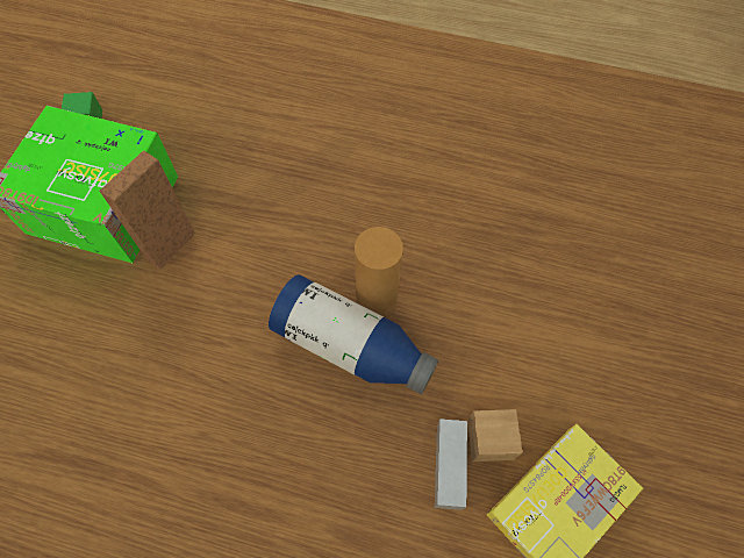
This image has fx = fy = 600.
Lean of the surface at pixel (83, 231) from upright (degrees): 0
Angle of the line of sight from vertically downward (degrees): 26
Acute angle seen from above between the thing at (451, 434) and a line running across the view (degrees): 85
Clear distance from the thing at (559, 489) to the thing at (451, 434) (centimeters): 1.8
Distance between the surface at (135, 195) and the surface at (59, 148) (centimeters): 11.4
